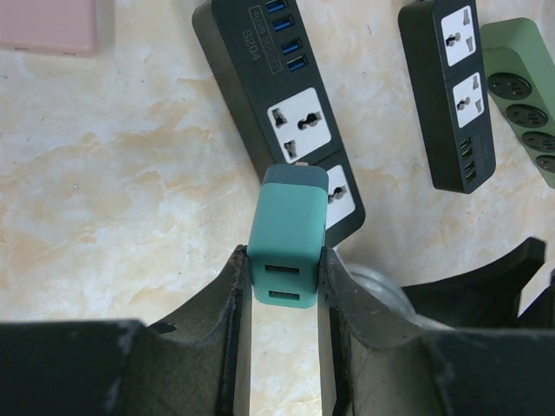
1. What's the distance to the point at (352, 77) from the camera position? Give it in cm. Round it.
27 centimeters
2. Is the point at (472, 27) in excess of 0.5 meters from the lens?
No
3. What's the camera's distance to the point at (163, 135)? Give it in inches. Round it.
8 inches
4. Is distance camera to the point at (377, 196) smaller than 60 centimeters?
Yes
